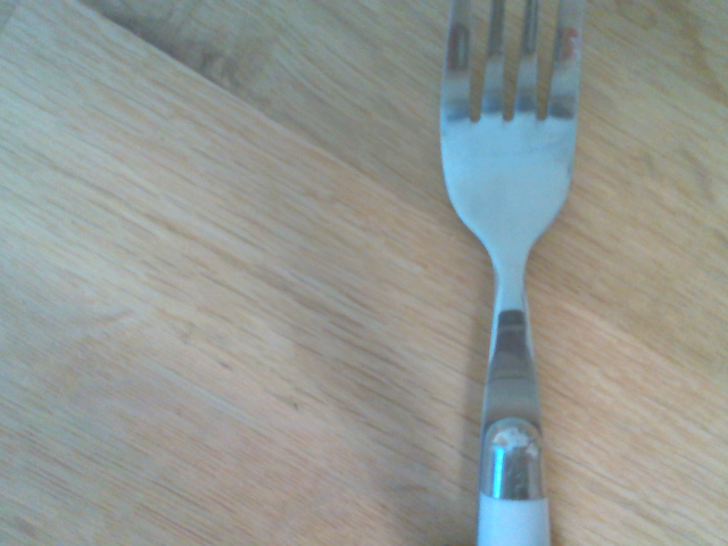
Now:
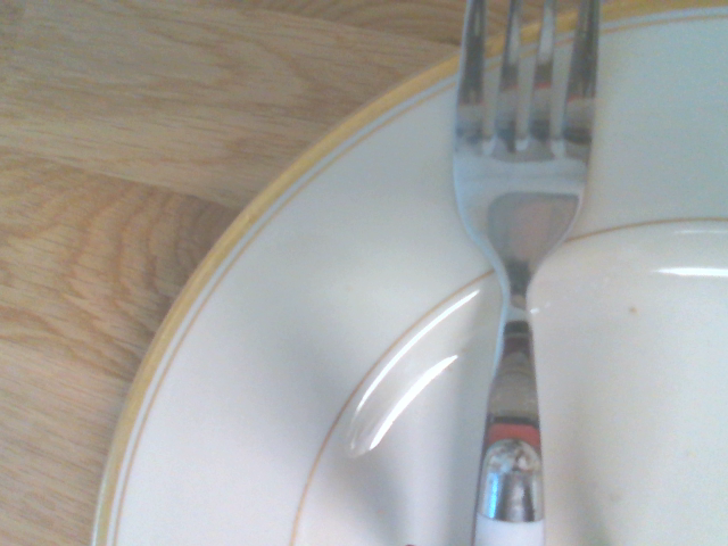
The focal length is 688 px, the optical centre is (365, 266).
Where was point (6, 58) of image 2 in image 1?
out of view
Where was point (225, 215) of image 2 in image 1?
out of view
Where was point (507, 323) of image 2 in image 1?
moved
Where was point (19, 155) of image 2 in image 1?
out of view
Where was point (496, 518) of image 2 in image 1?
moved
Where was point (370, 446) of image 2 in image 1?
out of view
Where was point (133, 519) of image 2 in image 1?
out of view
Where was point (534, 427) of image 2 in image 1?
moved
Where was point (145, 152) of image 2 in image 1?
out of view
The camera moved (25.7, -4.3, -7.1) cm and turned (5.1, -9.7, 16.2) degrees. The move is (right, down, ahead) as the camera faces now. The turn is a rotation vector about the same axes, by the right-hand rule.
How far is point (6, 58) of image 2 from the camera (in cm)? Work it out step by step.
Match in image 1: out of view, so can't triangulate
Estimated depth ~ 19.1 cm
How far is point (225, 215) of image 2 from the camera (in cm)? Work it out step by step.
Match in image 1: out of view, so can't triangulate
Estimated depth ~ 17.6 cm
